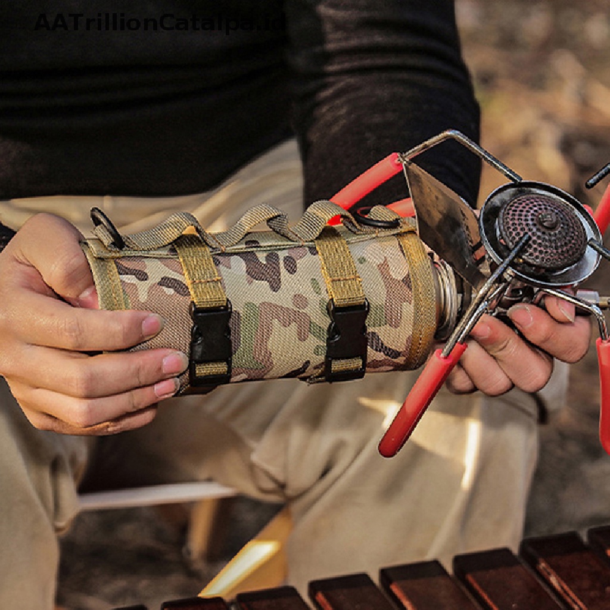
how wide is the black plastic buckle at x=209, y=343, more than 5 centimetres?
no
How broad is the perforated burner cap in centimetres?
Probably around 4.7 centimetres.
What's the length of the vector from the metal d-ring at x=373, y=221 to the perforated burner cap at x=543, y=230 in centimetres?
It comes to 10.0 centimetres.
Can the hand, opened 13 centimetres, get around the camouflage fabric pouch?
yes
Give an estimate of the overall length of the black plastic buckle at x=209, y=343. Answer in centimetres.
It's 4.0 centimetres long.
